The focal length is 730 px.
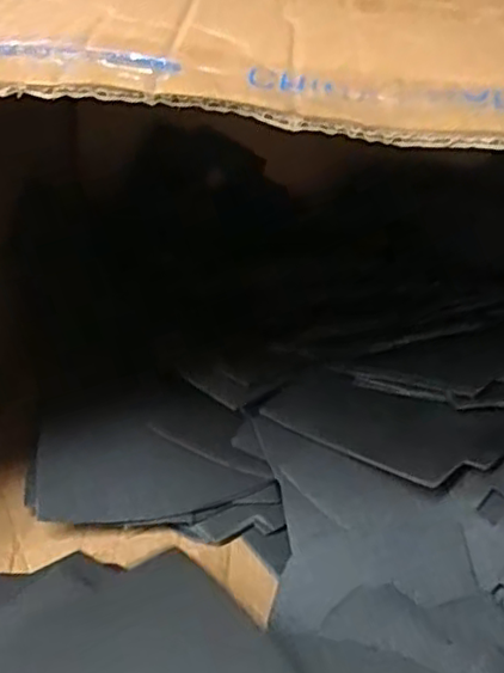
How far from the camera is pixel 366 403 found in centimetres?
67.9

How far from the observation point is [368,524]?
602 mm

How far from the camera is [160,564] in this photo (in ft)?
1.764

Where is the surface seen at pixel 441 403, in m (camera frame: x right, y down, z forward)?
(0.165, 0.059, 0.657)

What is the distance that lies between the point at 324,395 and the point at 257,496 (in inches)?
4.56

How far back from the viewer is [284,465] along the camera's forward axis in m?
0.638

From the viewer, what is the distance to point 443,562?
57.5 centimetres

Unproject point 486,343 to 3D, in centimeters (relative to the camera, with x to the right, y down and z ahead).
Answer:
(21.5, 0.7, 69.3)

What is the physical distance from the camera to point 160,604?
0.503 meters

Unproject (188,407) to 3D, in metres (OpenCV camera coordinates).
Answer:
(-0.060, 0.064, 0.660)

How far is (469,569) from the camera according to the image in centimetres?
57.3

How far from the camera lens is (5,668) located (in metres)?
0.454

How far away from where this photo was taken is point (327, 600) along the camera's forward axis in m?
0.562
